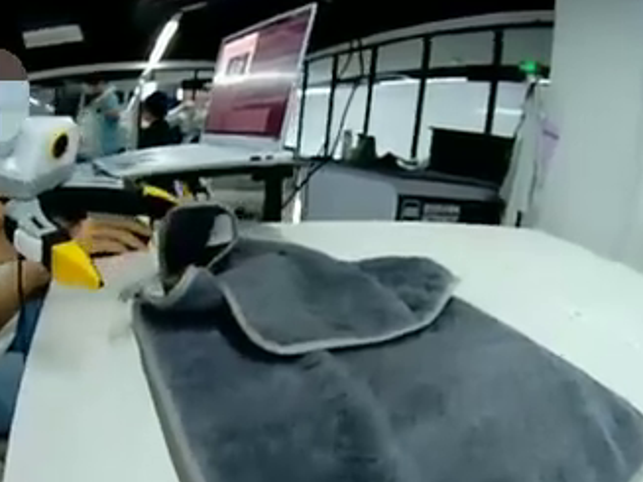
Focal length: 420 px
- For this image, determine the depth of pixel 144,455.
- About 186 mm
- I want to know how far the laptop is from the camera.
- About 667 mm
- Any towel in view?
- Yes
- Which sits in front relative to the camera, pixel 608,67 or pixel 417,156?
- Pixel 608,67
